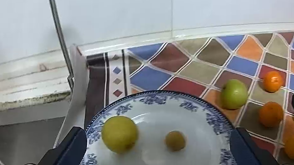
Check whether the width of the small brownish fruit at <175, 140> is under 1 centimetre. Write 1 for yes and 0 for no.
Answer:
0
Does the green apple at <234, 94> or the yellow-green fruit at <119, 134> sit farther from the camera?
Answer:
The green apple.
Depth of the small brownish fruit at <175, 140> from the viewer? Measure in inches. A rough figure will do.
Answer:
Around 10 inches.
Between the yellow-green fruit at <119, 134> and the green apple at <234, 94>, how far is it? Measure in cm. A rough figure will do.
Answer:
Around 18 centimetres.
